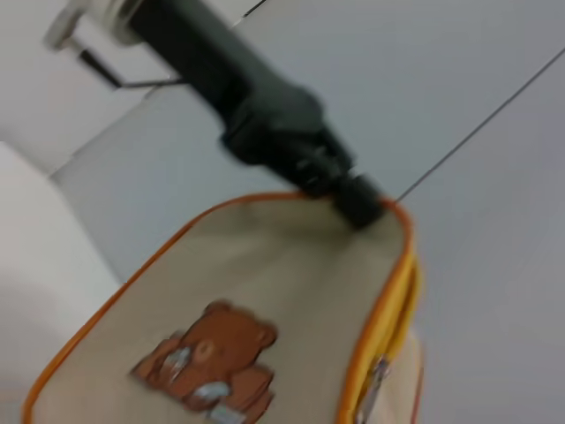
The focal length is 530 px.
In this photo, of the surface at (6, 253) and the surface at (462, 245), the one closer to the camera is the surface at (6, 253).
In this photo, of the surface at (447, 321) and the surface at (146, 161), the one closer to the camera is the surface at (447, 321).
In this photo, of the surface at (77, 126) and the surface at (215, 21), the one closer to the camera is the surface at (215, 21).
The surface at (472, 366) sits 498 mm from the camera.
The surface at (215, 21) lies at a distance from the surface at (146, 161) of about 554 mm.
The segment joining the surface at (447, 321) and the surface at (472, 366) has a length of 47 mm.
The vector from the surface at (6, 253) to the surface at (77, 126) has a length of 336 mm.
